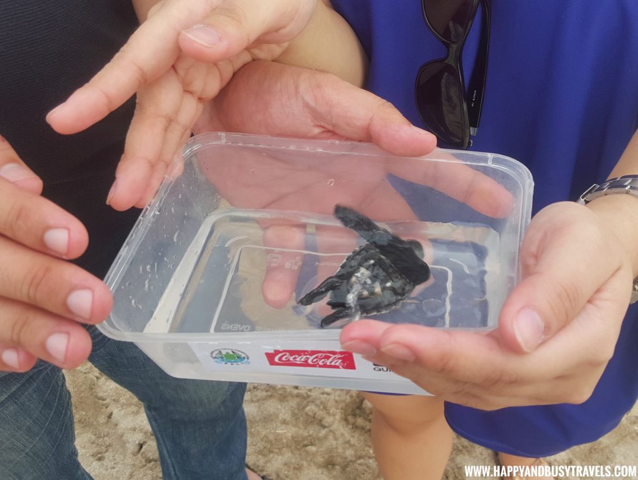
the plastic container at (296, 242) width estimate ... 0.112 m.
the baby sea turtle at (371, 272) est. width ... 0.051 m.
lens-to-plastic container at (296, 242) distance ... 0.355 m.
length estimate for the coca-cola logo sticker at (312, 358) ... 0.033 m.
